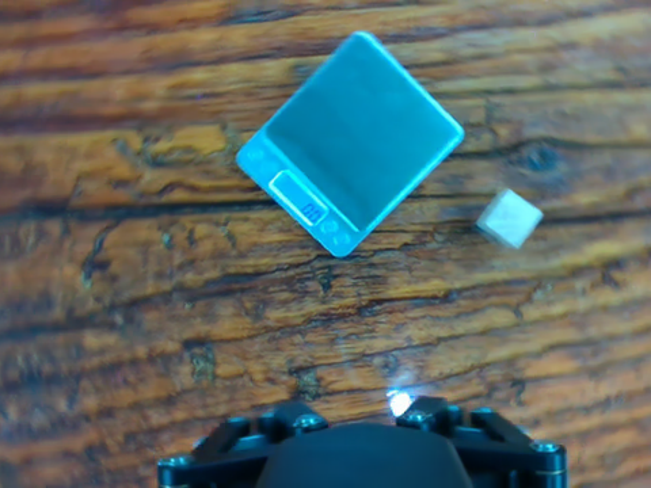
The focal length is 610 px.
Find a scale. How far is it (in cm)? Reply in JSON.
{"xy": [358, 136], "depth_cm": 42.7}
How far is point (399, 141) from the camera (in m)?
0.428
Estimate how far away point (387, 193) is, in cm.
42.8
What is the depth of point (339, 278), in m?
0.440
